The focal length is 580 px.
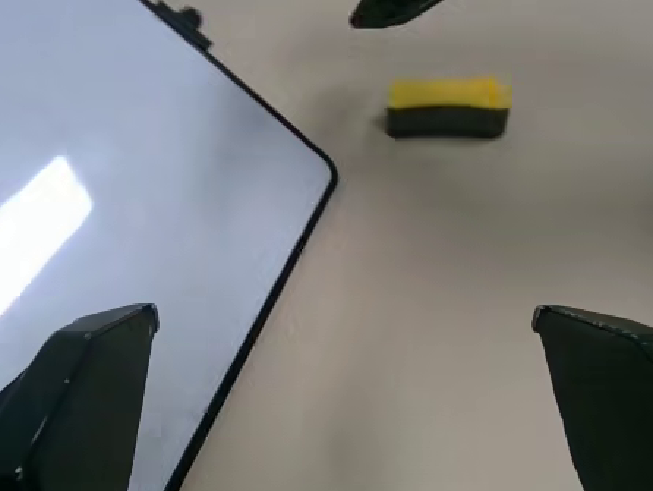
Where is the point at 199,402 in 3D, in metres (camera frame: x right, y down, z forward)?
(-0.045, 0.056, 0.203)

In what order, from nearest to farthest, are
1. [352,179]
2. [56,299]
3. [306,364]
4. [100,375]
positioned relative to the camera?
[100,375] → [56,299] → [306,364] → [352,179]

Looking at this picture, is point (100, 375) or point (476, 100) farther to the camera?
point (476, 100)

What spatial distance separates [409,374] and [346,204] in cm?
10.4

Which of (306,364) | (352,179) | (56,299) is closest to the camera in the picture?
(56,299)

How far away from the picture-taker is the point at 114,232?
0.216 m

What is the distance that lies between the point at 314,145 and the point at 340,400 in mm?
143

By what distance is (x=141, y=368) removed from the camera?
0.308 feet

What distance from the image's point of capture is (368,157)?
32.4 cm

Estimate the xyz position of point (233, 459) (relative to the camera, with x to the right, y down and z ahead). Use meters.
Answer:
(-0.033, 0.076, 0.199)

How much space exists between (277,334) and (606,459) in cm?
16.7

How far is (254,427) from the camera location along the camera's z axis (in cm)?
20.8

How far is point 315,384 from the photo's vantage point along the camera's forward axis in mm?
221

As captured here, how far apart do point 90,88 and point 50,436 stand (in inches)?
8.38

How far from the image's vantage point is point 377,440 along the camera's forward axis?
202 millimetres

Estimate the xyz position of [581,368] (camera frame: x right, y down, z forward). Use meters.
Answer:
(0.039, 0.019, 0.090)

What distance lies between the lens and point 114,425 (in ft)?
0.256

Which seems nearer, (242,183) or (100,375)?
(100,375)

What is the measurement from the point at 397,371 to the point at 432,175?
125mm

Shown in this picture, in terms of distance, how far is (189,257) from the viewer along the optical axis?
9.03 inches

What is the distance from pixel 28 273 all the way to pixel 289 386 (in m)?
0.102

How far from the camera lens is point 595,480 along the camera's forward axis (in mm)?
83

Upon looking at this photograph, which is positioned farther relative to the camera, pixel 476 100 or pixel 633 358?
pixel 476 100
